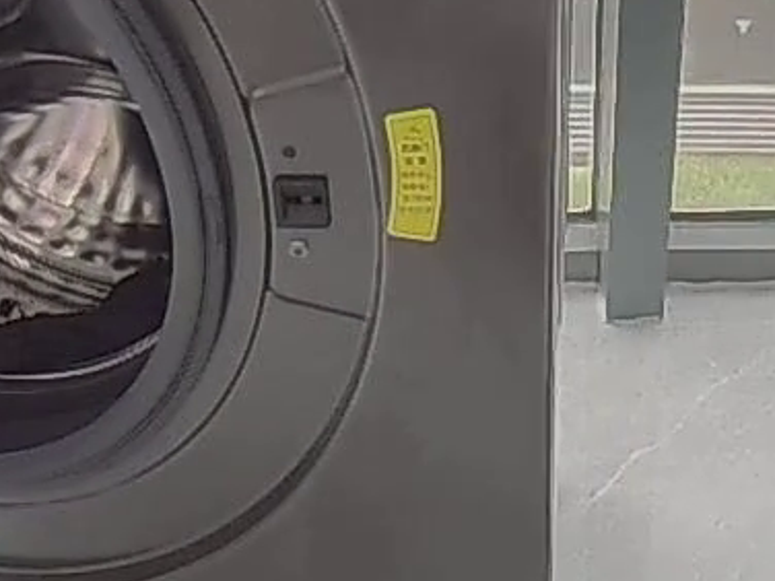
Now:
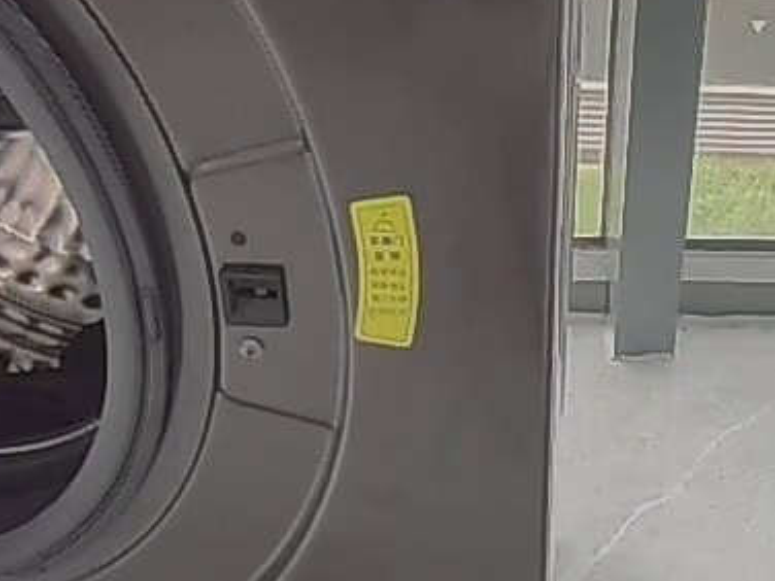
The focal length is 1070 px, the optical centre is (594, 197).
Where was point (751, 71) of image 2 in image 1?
[737, 69]
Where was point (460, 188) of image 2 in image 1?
[471, 122]
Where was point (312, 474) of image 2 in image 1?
[348, 363]
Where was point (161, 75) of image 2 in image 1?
[227, 14]
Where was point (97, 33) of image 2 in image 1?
out of view
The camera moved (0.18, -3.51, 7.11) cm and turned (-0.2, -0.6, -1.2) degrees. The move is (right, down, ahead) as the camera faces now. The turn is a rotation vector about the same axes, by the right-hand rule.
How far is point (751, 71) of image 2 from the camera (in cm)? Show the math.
Match in image 1: (737, 69)
Lens distortion: small
Corrected for the turn = (737, 69) rotated by (0.2, 0.6, 1.2) degrees = (751, 68)
Parallax in y = 68 - 71 = -3 px, too small to triangulate
Estimated depth ~ 117.3 cm
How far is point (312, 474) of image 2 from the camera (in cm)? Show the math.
Match in image 1: (348, 363)
Lens distortion: too large to triangulate
Estimated depth ~ 38.4 cm
